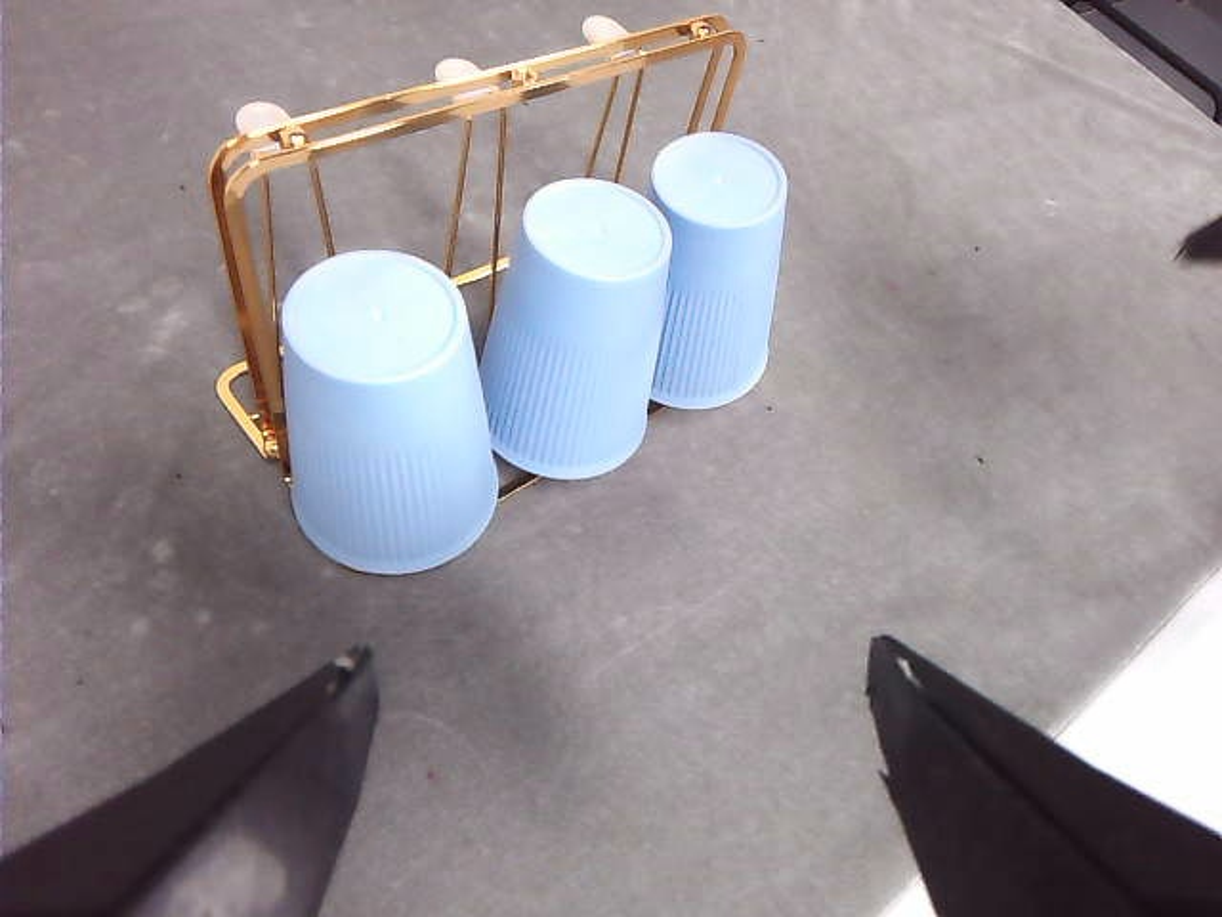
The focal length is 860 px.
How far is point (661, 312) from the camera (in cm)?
35.3
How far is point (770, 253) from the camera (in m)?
0.37
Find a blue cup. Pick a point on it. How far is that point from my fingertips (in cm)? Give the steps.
Where the fingertips would meet: at (632, 668), depth ≈ 12.3 cm
Blue cup: at (384, 400), depth ≈ 27.6 cm
Ahead = object depth - fingertip depth = 27.6 - 12.3 = 15.3 cm
Right of the fingertips ≈ -7.8 cm
Down from the fingertips ≈ -4.9 cm
Straight-line distance = √(ahead² + right² + down²) = √(15.3² + (-7.8)² + (-4.9)²) = 17.9 cm
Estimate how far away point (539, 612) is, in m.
0.39
